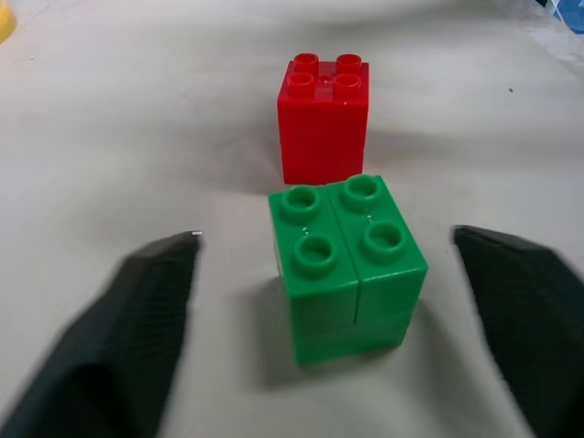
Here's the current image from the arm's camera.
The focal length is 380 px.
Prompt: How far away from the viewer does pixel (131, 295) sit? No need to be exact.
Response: 7cm.

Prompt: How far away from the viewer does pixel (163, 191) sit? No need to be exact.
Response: 14cm.

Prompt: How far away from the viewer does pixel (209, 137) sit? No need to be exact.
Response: 17cm.

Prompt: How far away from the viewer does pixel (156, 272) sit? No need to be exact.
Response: 7cm.

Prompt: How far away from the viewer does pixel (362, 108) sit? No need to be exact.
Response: 12cm.

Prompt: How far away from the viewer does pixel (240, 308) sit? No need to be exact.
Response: 11cm.

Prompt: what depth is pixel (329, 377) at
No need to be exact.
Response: 10cm.

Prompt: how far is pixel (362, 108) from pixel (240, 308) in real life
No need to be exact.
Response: 7cm.

